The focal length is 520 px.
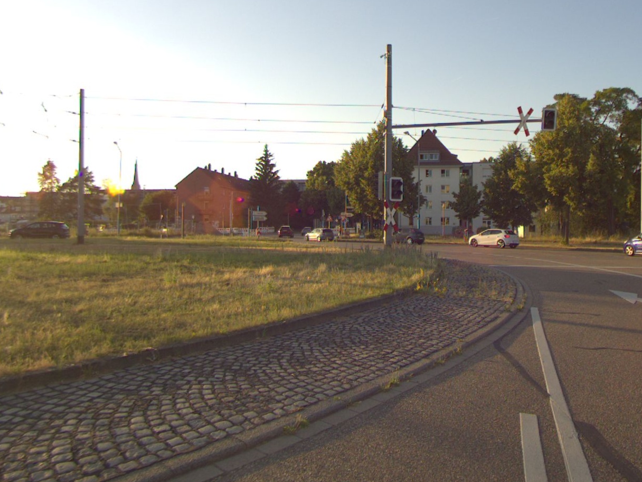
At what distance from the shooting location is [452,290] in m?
9.83

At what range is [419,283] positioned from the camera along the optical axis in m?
10.2

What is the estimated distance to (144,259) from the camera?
13670 mm

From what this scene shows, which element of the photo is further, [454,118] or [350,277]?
[454,118]

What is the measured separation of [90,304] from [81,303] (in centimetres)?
15

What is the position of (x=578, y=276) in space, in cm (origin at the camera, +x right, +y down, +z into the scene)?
(673, 90, 1312)

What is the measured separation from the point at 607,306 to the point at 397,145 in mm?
45698

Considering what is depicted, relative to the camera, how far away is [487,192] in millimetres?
56913

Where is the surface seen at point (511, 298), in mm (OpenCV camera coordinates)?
(3373, 976, 9001)

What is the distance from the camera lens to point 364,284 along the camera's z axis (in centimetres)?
974

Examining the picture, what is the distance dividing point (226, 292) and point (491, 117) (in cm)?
1761

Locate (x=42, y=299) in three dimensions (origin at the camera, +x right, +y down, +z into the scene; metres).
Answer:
(-3.82, 0.77, 7.56)

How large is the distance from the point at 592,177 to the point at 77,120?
35050 mm

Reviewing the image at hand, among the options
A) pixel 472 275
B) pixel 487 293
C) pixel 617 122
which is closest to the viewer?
pixel 487 293

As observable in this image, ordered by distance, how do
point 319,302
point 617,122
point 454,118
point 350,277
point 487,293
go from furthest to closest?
1. point 617,122
2. point 454,118
3. point 350,277
4. point 487,293
5. point 319,302

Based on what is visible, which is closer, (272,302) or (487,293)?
(272,302)

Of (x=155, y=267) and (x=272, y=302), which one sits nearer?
(x=272, y=302)

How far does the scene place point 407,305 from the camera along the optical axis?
816 cm

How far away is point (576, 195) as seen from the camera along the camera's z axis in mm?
38406

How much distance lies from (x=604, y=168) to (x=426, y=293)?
3903cm

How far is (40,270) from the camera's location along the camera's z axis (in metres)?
11.3

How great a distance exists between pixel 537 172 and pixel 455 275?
111 feet

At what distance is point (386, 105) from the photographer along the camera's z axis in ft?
71.2
